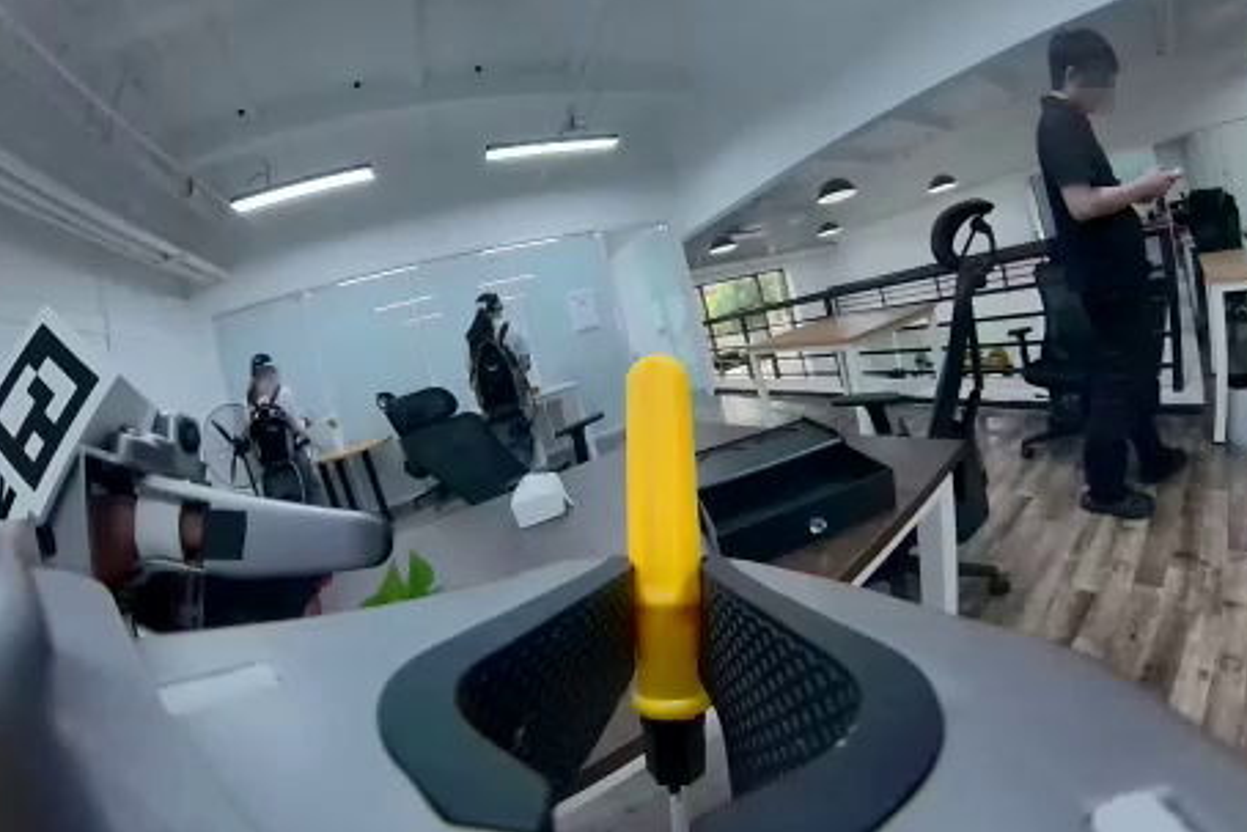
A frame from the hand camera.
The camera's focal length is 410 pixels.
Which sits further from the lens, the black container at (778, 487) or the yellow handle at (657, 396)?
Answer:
the black container
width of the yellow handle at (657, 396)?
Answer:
0.7 inches
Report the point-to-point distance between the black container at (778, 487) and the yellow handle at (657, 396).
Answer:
20.8 inches
